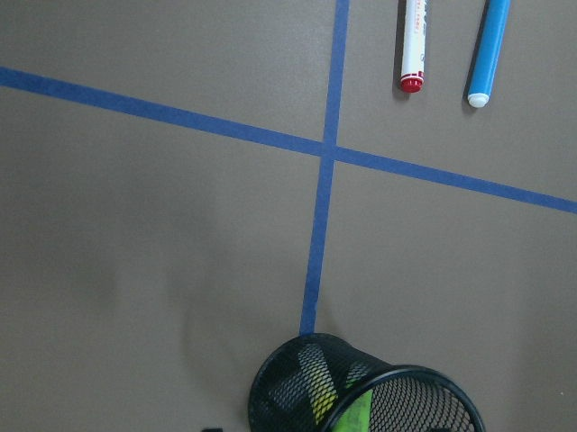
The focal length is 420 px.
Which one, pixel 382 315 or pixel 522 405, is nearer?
pixel 382 315

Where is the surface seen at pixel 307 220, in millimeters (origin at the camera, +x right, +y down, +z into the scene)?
(12, 4, 270)

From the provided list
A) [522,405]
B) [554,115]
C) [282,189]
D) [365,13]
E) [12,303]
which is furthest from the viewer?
[554,115]

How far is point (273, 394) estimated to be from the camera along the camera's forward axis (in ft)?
0.74

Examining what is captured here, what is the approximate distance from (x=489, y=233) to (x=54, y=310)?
298 millimetres

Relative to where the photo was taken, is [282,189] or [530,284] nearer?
[282,189]

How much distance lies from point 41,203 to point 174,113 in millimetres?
87

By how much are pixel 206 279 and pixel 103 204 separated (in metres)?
0.07

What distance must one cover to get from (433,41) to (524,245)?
0.18 metres

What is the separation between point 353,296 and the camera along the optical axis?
10.90 inches

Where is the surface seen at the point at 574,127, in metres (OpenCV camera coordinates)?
(0.250, -0.076, 0.362)

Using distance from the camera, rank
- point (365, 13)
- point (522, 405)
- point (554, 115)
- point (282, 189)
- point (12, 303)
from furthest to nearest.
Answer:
point (554, 115)
point (522, 405)
point (365, 13)
point (282, 189)
point (12, 303)

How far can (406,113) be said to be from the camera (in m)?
0.30

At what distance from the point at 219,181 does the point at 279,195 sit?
3.9 cm

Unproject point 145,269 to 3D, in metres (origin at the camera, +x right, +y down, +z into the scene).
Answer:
(-0.081, 0.031, 0.234)

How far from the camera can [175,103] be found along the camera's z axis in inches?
9.73

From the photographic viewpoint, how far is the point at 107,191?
9.08 inches

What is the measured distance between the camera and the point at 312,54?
280mm

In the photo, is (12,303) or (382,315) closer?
(12,303)

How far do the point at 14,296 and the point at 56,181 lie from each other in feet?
0.21

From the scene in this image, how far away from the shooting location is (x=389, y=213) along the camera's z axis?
29.1cm

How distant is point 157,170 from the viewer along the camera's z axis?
241 millimetres

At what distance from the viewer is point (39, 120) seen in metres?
0.22
